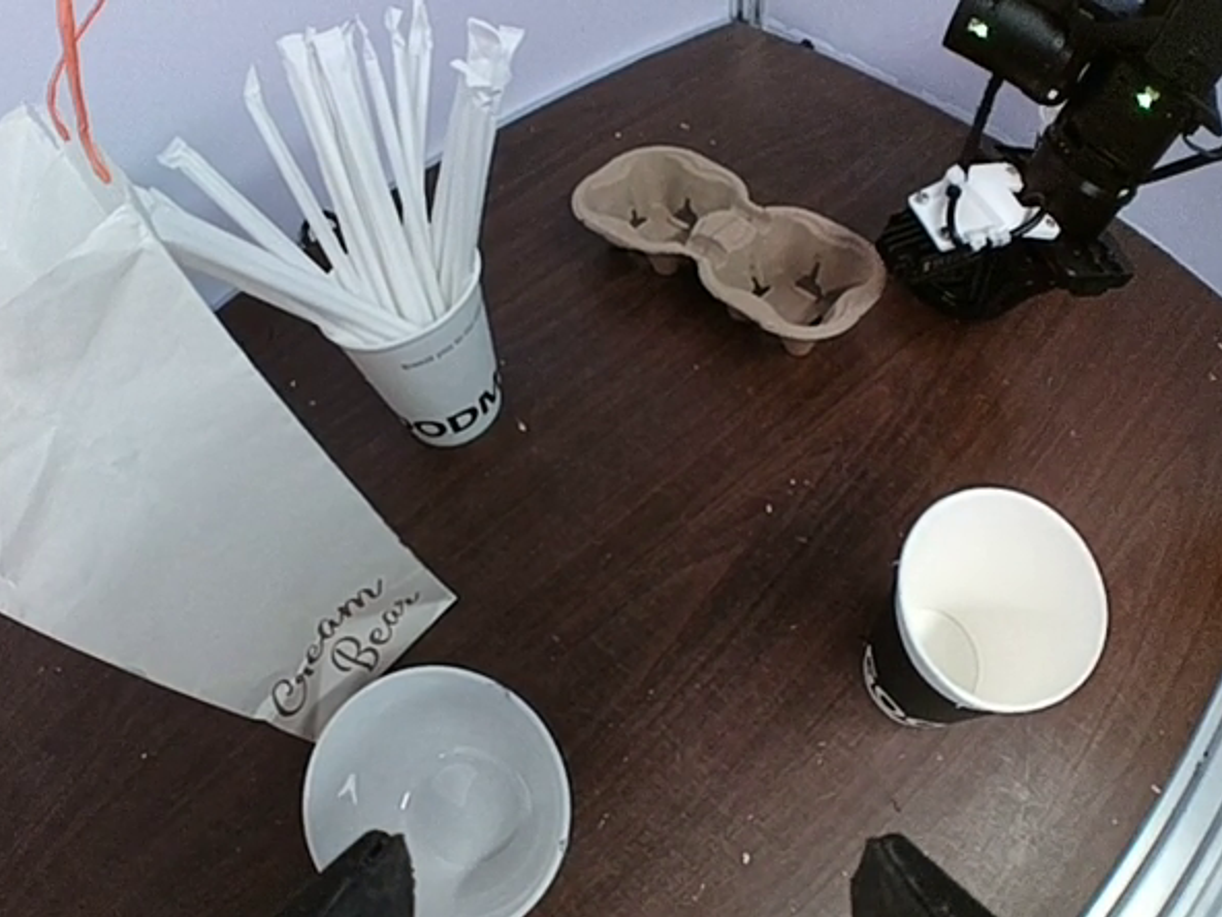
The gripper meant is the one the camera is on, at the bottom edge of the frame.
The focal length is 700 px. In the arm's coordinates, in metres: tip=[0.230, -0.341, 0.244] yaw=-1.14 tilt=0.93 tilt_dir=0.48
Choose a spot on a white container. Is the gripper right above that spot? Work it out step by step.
White container: pixel (438, 794)
Spot straight below the gripper: (667, 869)
Gap right in the image ≈ -0.106 m
Gap up in the image ≈ 0.032 m
Image right, in the arm's axes = (cos(yaw), sin(yaw)) = (cos(-1.14), sin(-1.14)) = (0.418, -0.909)
Image up, in the arm's axes = (-sin(yaw), cos(yaw)) = (0.909, 0.418)
Move = gap right × image right + gap up × image up = -0.106 × (0.418, -0.909) + 0.032 × (0.909, 0.418) = (-0.015, 0.110) m
Goal = tip + move = (0.230, -0.341) + (-0.015, 0.110) = (0.215, -0.231) m
Distance to move = √((-0.015)² + 0.110²) = 0.111 m
Lined up (within 0.02 m)? 0.111 ≥ 0.02, so no
